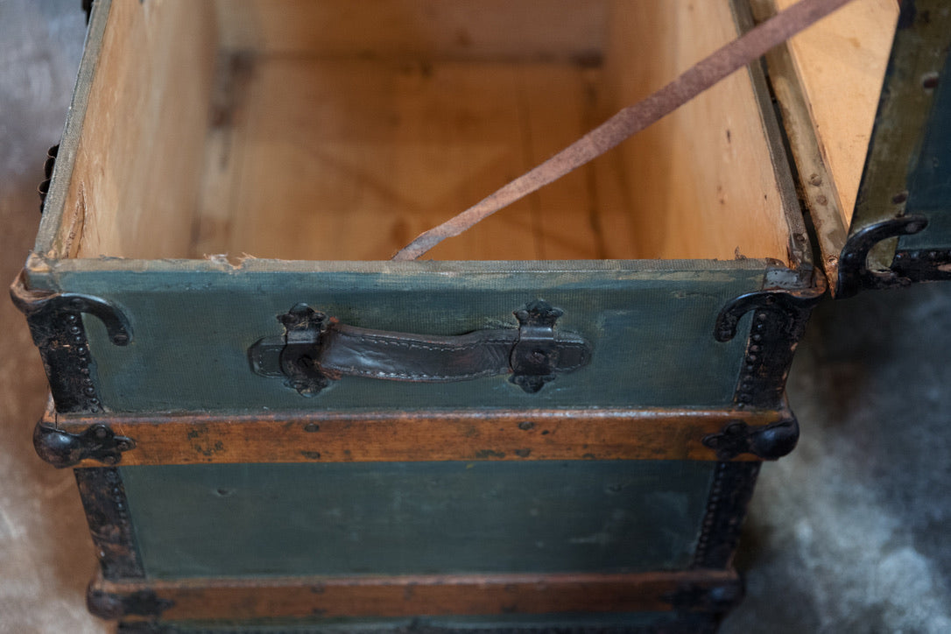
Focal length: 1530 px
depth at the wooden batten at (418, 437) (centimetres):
106.4
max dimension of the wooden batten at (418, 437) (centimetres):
51.0
